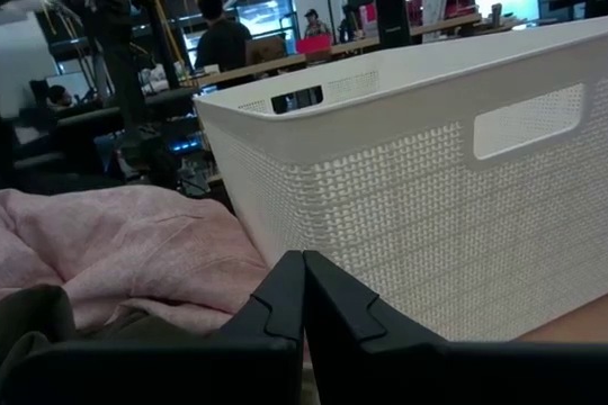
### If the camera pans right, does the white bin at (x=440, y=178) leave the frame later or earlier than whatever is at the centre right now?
later

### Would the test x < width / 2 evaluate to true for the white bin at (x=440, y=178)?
no

